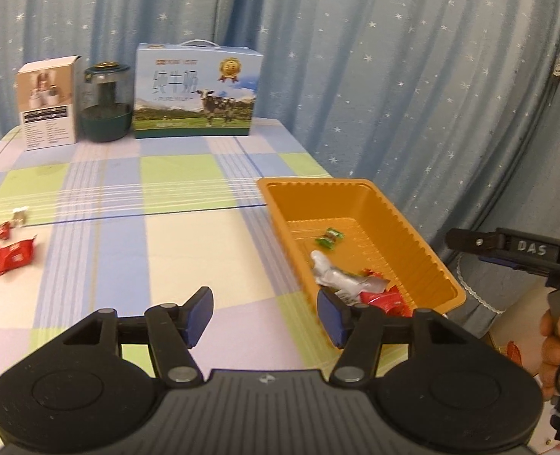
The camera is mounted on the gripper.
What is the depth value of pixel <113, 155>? 482 millimetres
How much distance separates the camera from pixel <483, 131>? 820 millimetres
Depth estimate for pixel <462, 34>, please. 660 millimetres
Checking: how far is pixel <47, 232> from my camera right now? 306 millimetres
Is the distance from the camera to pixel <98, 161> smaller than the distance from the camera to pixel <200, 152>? yes
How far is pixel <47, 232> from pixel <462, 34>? 1233 millimetres
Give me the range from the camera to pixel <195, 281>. 326 millimetres
